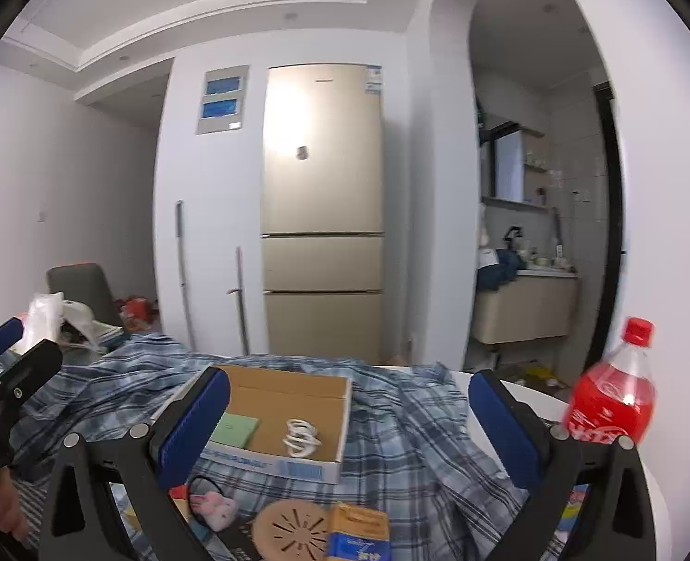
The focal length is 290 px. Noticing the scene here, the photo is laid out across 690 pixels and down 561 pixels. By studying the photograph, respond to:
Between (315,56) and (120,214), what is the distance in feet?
8.858

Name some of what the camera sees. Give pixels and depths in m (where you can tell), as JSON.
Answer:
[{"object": "blue plaid cloth", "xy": [418, 442], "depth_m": 0.290}, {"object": "small pink plush", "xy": [214, 509], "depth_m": 0.178}, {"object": "coiled white cable", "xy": [302, 438]}, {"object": "red soda bottle", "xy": [612, 396]}, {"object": "round tan disc", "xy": [297, 530], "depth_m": 0.169}, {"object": "white table", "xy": [557, 405], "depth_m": 0.357}]

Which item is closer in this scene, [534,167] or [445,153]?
[445,153]

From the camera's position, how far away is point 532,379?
167.1 centimetres

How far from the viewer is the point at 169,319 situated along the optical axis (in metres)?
1.748

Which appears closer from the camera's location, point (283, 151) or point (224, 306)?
point (283, 151)

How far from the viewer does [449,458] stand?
250 millimetres

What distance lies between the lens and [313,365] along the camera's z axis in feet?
1.628

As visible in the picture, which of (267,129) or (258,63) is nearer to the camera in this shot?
(267,129)

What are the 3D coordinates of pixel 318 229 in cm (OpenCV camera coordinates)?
(-11.2, -21.5, 119.1)

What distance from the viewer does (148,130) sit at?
2685 mm

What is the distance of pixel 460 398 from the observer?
38.3cm

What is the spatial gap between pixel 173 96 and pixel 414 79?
5.431 feet

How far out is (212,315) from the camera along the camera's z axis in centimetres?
175.8

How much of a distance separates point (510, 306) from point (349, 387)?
1292mm

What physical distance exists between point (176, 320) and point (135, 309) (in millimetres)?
1193

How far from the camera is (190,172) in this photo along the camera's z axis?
62.09 inches

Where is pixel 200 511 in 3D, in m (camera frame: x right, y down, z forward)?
(-0.136, 0.213, 0.173)
